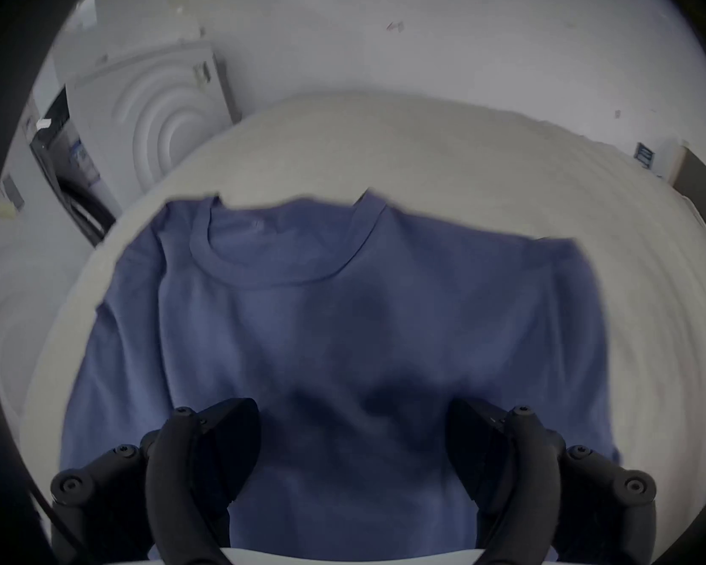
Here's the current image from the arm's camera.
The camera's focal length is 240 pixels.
- Give me the range from the camera to the spot at 429,127. Give it in cm. No need to be exact. Format: JSON
- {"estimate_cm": 33}
- Please report the distance between the lens and the spot at 506,267. Give it in cm. No need to be exact. Format: JSON
- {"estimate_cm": 17}
- What distance separates the spot at 246,368 from the camera? Give it in cm. No need to be exact. Format: JSON
- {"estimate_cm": 14}
- i need the depth for the spot at 278,332
Give it in cm. No need to be exact. Format: JSON
- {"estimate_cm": 16}
- Of the spot at 234,142 and the spot at 375,259, which has the smaller depth? Format: JSON
- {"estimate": "spot at 375,259"}
- Need depth of the spot at 464,254 from the camera. Give it in cm. No need to be exact. Format: JSON
- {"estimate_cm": 18}
- Compute the norm of the vector from the spot at 246,368 to the spot at 278,332. Give it in cm. No need to be exact. Format: JSON
- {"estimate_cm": 3}
- Distance from the spot at 506,267 to the spot at 464,254? Give it in cm. No need to be exact. Format: JSON
- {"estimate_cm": 4}
